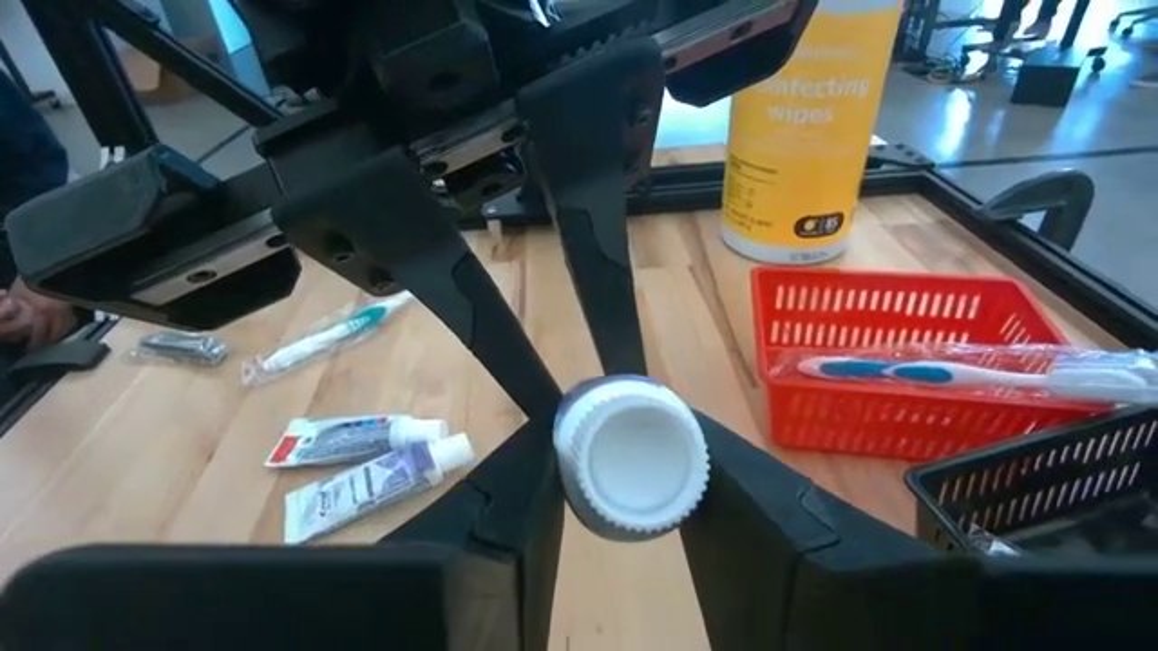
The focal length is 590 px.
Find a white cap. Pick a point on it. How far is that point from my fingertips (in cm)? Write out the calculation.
Where the fingertips would meet: pixel (631, 430), depth ≈ 10.9 cm
White cap: pixel (628, 434), depth ≈ 8.3 cm
Ahead = object depth - fingertip depth = 8.3 - 10.9 = -2.6 cm
Right of the fingertips ≈ -0.3 cm
Down from the fingertips ≈ -0.4 cm
Total distance = sqrt(ahead^2 + right^2 + down^2) = sqrt((-2.6)^2 + (-0.3)^2 + (-0.4)^2) = 2.6 cm
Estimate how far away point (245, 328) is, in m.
0.451
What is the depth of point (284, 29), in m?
0.116
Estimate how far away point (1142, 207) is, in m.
2.265
